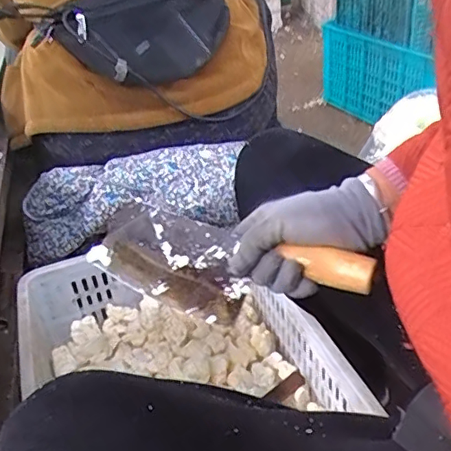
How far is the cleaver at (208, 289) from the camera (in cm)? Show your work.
Edges: (106, 233), (368, 293)
Physical size: about 24.0 cm
Apparent size = sqrt((368 - 106)^2 + (293 - 233)^2) = 269 px
Focal length: about 540 px
Depth = focal length * physical size / apparent size = 540 * 24.0 / 269 = 48.2 cm
